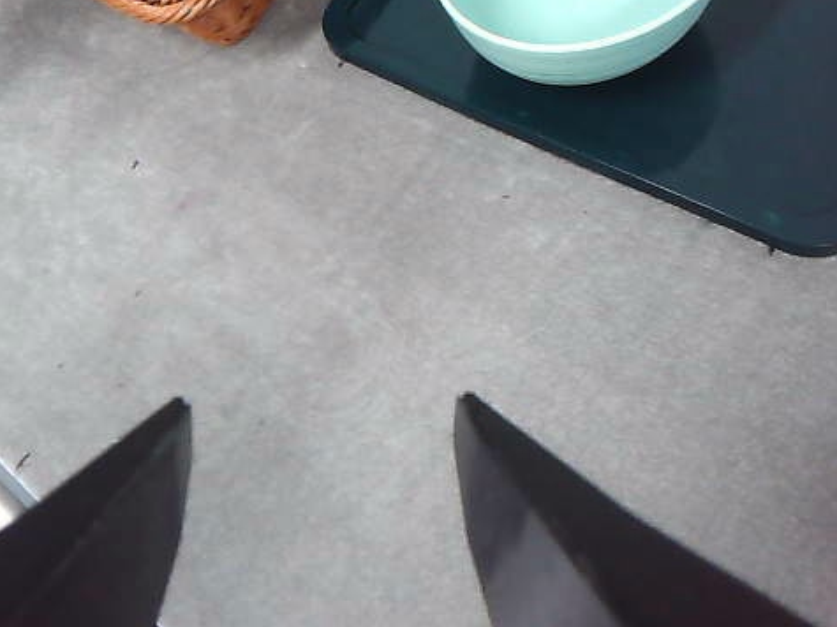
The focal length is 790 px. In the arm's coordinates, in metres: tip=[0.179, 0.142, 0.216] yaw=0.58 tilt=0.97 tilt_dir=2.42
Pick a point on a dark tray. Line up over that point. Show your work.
Dark tray: pixel (740, 127)
Going straight down, the gripper lands at: (513, 590)
Gap right in the picture ≈ 0.113 m
Gap up in the picture ≈ 0.169 m
Picture right, in the arm's axes = (cos(yaw), sin(yaw)) = (cos(0.58), sin(0.58)) = (0.836, 0.548)
Picture up, in the arm's axes = (-sin(yaw), cos(yaw)) = (-0.548, 0.836)
Move = gap right × picture right + gap up × picture up = 0.113 × (0.836, 0.548) + 0.169 × (-0.548, 0.836) = (0.002, 0.203) m
Goal = tip + move = (0.179, 0.142) + (0.002, 0.203) = (0.181, 0.345) m
Length of the move = √(0.002² + 0.203²) = 0.203 m
Lined up to begin with (within 0.02 m)? 0.203 ≥ 0.02, so no
